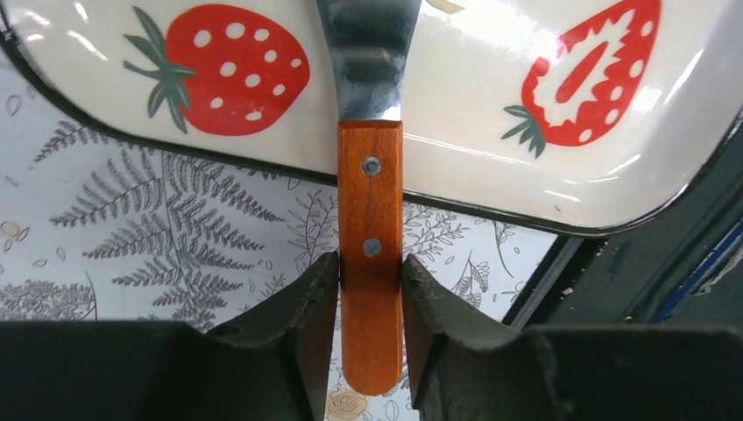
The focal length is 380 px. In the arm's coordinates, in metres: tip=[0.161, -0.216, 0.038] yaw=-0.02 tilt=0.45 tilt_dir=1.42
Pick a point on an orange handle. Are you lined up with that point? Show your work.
Orange handle: at (370, 139)
Where the gripper would land: (367, 261)
Offset right in the picture ≈ 0.001 m
Offset up in the picture ≈ 0.048 m
Picture right, in the arm's axes = (cos(yaw), sin(yaw)) = (cos(-0.02), sin(-0.02)) = (1.000, -0.020)
Picture up, in the arm's axes = (-sin(yaw), cos(yaw)) = (0.020, 1.000)
Move = offset right · picture right + offset up · picture up = 0.001 · (1.000, -0.020) + 0.048 · (0.020, 1.000) = (0.002, 0.048) m
Target = tip + move = (0.161, -0.216) + (0.002, 0.048) = (0.163, -0.168) m
Distance to move = √(0.002² + 0.048²) = 0.048 m
Lined up (within 0.02 m)? 0.048 ≥ 0.02, so no
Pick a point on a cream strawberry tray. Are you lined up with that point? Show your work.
Cream strawberry tray: at (574, 96)
Where the gripper would land: (367, 261)
Offset right in the picture ≈ 0.085 m
Offset up in the picture ≈ 0.060 m
Picture right, in the arm's axes = (cos(yaw), sin(yaw)) = (cos(-0.02), sin(-0.02)) = (1.000, -0.020)
Picture up, in the arm's axes = (-sin(yaw), cos(yaw)) = (0.020, 1.000)
Move = offset right · picture right + offset up · picture up = 0.085 · (1.000, -0.020) + 0.060 · (0.020, 1.000) = (0.086, 0.058) m
Target = tip + move = (0.161, -0.216) + (0.086, 0.058) = (0.247, -0.158) m
Distance to move = √(0.086² + 0.058²) = 0.104 m
Lined up (within 0.02 m)? 0.104 ≥ 0.02, so no
